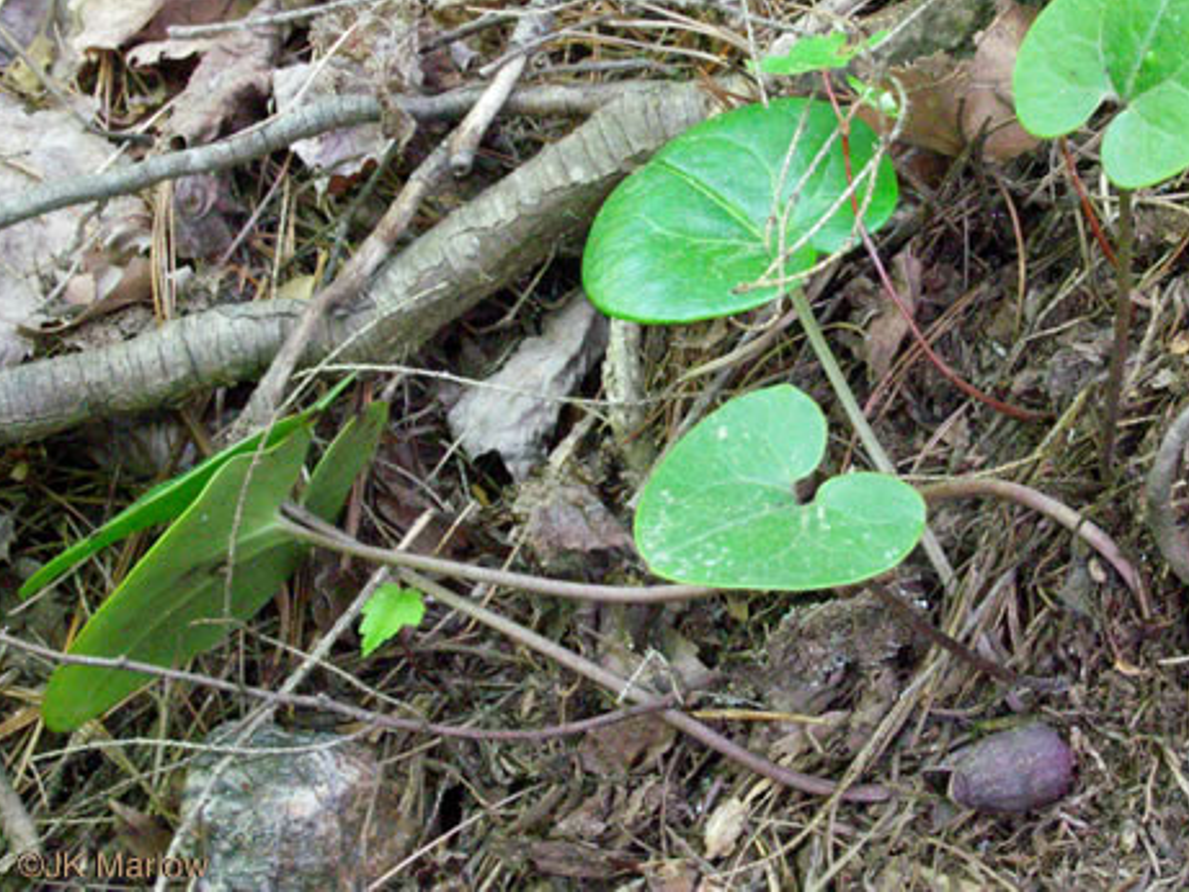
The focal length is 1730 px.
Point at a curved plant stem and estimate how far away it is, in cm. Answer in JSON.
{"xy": [648, 699], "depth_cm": 32.6}
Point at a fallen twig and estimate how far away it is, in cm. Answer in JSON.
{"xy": [395, 215], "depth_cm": 36.3}
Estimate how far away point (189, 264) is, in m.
0.39
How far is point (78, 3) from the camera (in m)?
0.41
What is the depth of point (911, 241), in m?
0.35
